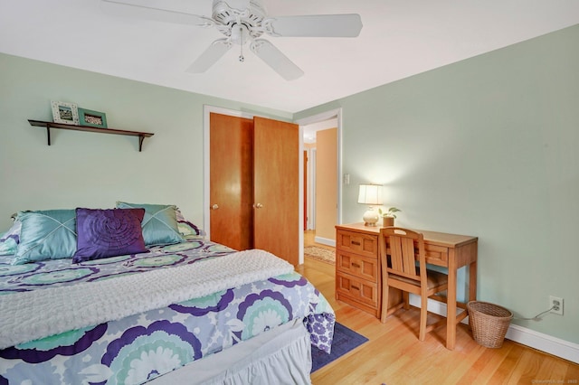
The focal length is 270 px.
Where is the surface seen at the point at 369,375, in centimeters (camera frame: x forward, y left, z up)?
(174, -51, -117)

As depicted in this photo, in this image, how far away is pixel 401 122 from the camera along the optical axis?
2844 millimetres

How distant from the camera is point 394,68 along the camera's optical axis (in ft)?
8.34

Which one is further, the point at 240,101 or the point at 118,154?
the point at 240,101

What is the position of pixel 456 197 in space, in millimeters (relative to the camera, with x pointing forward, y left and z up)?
(2453, -1503, -45)

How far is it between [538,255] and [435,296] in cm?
86

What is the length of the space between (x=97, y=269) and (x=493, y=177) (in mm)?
2915

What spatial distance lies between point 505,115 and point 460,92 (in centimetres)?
41

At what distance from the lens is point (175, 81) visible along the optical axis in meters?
2.91

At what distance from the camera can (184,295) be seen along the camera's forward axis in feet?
3.84

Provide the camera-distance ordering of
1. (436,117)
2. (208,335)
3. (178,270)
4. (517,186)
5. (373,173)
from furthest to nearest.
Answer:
(373,173)
(436,117)
(517,186)
(178,270)
(208,335)

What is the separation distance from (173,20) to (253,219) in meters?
2.45

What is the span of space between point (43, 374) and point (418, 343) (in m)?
2.23

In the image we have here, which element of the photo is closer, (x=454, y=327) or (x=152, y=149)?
(x=454, y=327)

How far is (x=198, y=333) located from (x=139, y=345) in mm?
222

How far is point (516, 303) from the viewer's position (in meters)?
2.13

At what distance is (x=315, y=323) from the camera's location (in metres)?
1.67

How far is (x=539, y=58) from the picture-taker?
201 centimetres

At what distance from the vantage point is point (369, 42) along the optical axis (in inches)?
81.9

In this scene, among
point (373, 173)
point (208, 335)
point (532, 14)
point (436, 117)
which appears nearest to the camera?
point (208, 335)

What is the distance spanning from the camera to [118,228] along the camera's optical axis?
1880mm

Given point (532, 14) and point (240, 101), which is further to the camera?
point (240, 101)

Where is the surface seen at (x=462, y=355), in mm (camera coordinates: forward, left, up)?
(1945, -1237, -1166)
